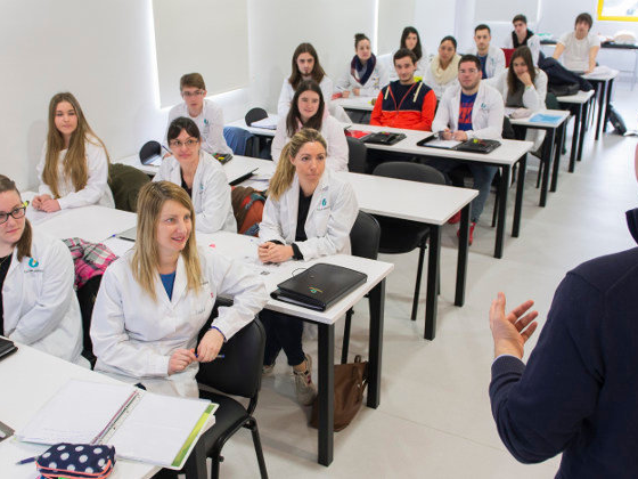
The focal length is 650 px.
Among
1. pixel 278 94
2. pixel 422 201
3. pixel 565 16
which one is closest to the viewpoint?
pixel 422 201

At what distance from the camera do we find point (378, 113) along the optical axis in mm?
6239

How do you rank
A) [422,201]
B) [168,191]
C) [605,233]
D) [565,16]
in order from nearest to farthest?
[168,191] < [422,201] < [605,233] < [565,16]

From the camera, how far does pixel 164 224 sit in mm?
2392

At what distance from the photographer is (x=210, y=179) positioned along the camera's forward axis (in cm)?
380

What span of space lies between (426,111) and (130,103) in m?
2.64

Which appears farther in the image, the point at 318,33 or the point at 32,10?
the point at 318,33

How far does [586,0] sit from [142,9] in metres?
9.95

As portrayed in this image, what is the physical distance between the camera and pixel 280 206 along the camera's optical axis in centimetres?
348

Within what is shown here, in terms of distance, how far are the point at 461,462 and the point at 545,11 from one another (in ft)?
39.0

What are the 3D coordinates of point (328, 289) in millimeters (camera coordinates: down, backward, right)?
(207, -2710, 39)

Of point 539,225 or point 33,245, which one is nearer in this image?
point 33,245

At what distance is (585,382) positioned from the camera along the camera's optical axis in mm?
1057

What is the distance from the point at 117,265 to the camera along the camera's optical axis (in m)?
2.42

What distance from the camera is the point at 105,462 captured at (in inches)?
63.4

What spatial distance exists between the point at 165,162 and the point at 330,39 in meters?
4.96

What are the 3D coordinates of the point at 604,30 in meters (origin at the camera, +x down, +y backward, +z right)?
(-3.97, -12.51, 5.40)

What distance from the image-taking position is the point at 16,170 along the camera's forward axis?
14.5 feet

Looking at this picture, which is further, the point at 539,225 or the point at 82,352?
the point at 539,225

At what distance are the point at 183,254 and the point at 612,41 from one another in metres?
11.7

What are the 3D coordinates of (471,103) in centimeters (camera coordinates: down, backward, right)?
(-119, -573, 133)

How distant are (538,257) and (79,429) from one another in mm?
4053

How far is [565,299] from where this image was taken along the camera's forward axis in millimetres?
1056
